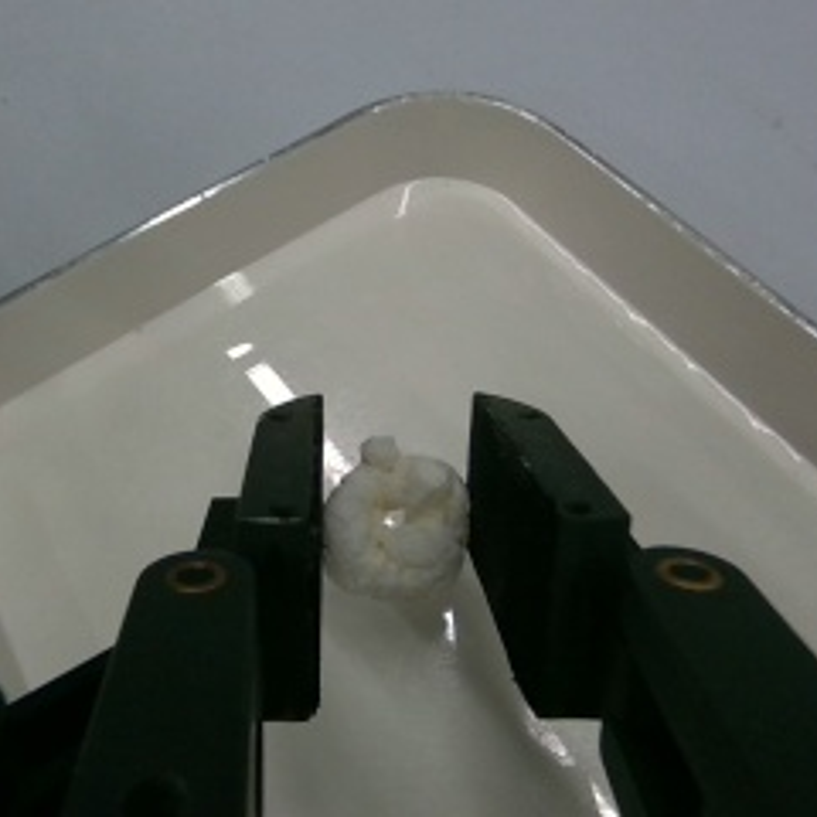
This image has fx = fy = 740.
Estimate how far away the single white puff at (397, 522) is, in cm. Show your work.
Real size ≈ 1.9 cm
Edge pixels: (379, 599), (414, 453)
Size in pixels = √((414 - 379)² + (599 - 453)²) = 150 px
Depth = focal length × real size / size in pixels = 740 × 1.9 / 150 = 9.4 cm
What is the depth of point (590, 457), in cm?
13.0
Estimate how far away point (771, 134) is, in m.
0.169
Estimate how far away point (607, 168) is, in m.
0.141
